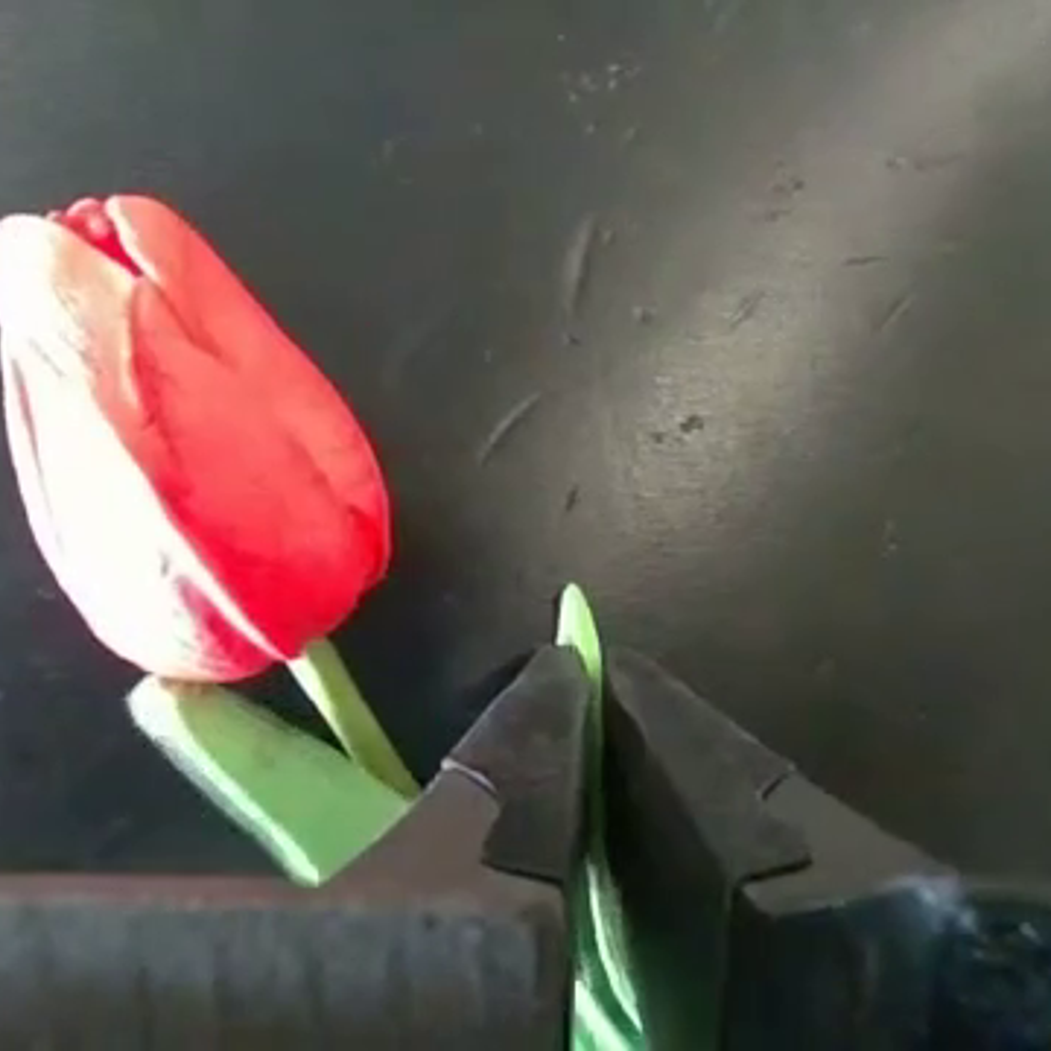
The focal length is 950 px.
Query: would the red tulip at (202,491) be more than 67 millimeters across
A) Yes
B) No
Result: B)
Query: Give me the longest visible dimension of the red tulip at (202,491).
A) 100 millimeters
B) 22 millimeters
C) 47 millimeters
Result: C)
